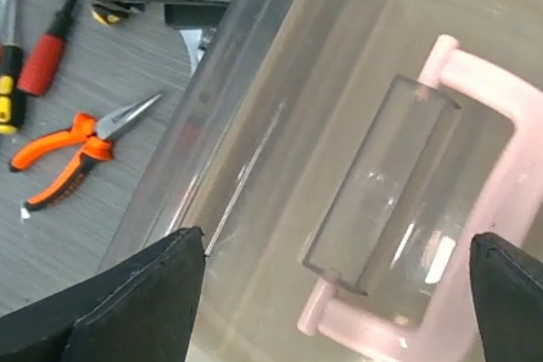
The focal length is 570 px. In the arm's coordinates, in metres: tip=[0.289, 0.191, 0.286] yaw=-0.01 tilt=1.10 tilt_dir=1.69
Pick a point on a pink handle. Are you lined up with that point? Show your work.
Pink handle: pixel (431, 348)
Spot straight below the gripper: (375, 256)
Error right in the image ≈ 0.019 m
Error up in the image ≈ -0.032 m
Image right, in the arm's axes = (cos(yaw), sin(yaw)) = (cos(-0.01), sin(-0.01)) = (1.000, -0.010)
Image up, in the arm's axes = (-sin(yaw), cos(yaw)) = (0.010, 1.000)
Move = error right * image right + error up * image up = 0.019 * (1.000, -0.010) + (-0.032) * (0.010, 1.000) = (0.019, -0.032) m
Target = tip + move = (0.289, 0.191) + (0.019, -0.032) = (0.308, 0.159) m
Length of the move = sqrt(0.019^2 + (-0.032)^2) = 0.037 m
Lined up (within 0.02 m)? 0.037 >= 0.02, so no
